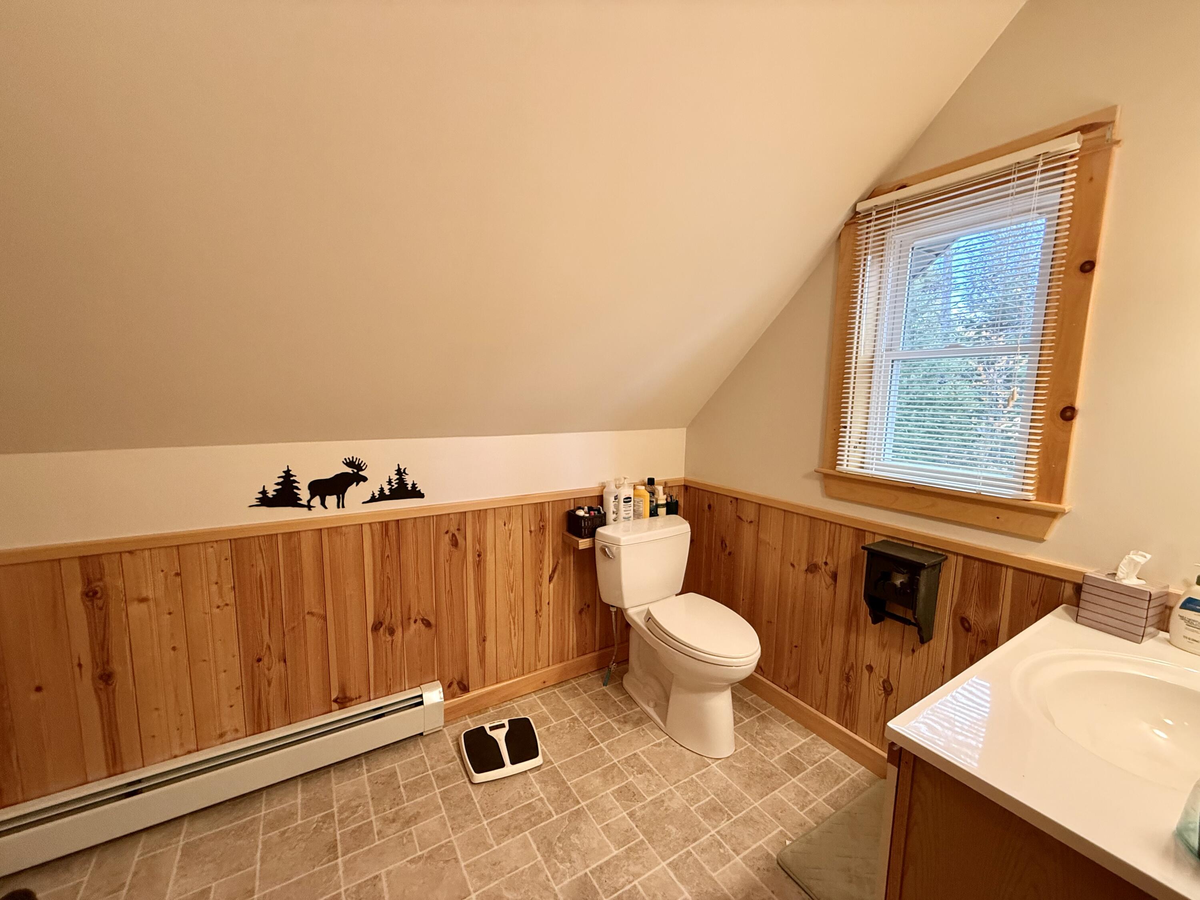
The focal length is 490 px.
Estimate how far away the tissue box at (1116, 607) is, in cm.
118.7
